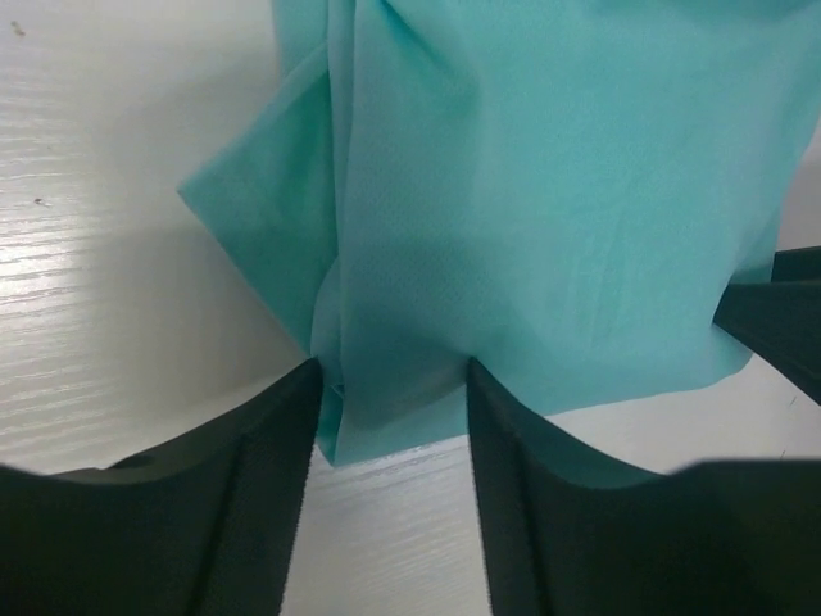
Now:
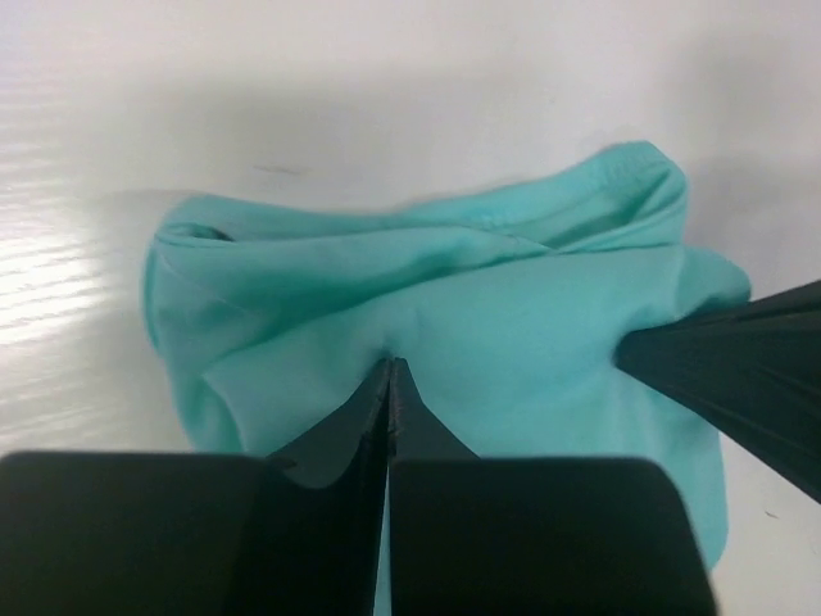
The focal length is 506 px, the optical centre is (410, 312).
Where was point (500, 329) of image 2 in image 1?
hidden
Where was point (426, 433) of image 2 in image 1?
on the gripper
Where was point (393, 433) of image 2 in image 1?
on the gripper
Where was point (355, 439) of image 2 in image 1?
on the gripper
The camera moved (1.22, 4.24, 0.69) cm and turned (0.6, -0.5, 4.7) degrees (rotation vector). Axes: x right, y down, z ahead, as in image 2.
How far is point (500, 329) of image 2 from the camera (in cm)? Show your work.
Same point in image 1: hidden, so can't triangulate
Depth ≈ 16.3 cm
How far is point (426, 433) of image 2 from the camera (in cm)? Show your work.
Same point in image 1: it moves with the camera, so can't triangulate
Depth ≈ 9.1 cm
